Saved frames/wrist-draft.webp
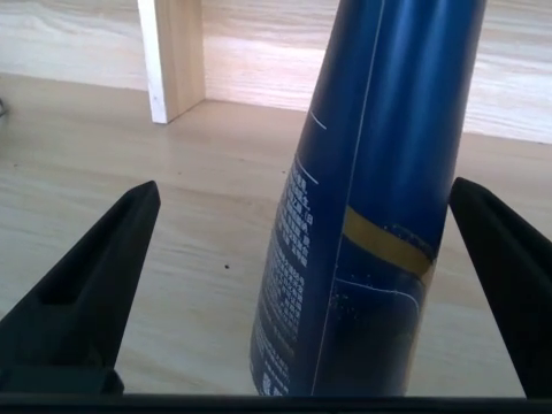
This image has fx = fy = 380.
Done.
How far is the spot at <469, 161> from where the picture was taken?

Roughly 373mm.

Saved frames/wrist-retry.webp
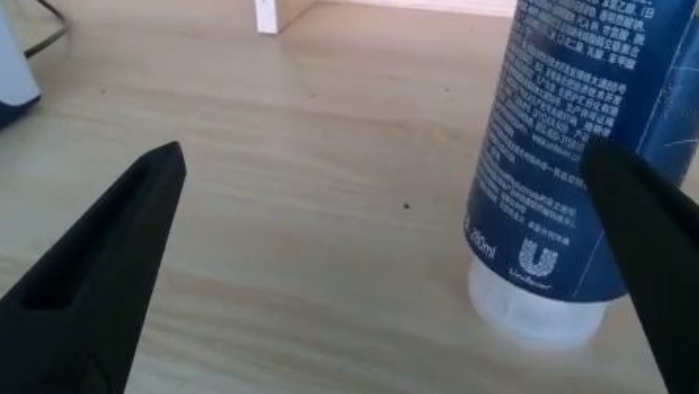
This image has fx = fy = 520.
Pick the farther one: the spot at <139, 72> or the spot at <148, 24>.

That's the spot at <148, 24>.

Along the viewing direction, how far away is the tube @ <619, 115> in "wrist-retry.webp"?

128mm or so.

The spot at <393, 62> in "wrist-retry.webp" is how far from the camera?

389mm, roughly.

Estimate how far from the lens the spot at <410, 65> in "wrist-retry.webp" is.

That's 383mm.

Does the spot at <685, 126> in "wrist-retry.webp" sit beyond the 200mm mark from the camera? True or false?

False.

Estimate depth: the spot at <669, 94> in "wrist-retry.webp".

Its depth is about 125mm.

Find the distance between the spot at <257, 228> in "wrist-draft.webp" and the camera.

It's roughly 265mm from the lens.

